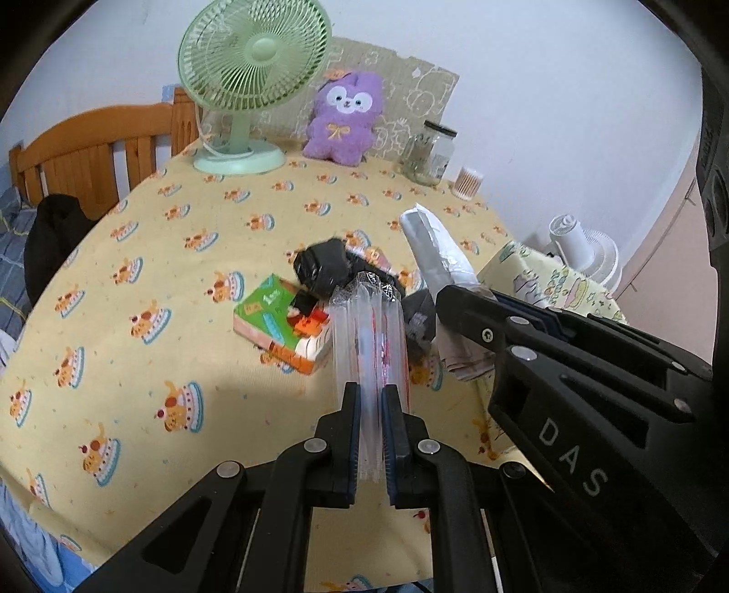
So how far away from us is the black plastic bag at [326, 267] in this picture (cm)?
18.9
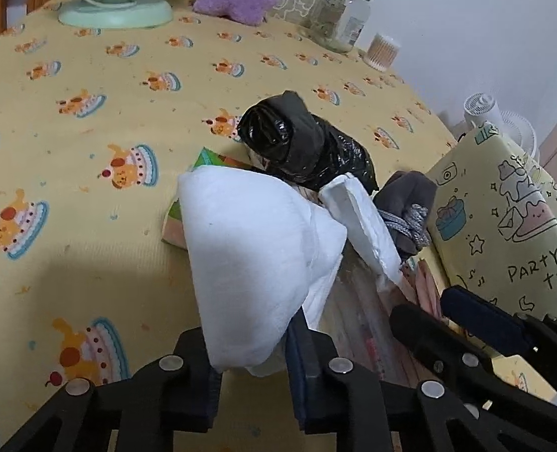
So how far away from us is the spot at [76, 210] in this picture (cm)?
13.4
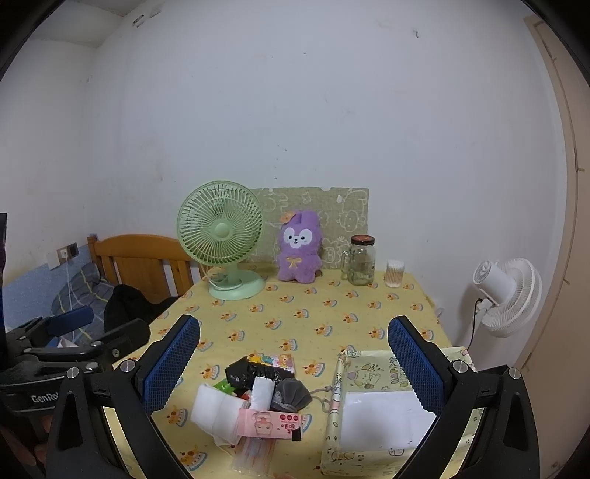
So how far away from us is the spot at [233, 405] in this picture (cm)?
24.5
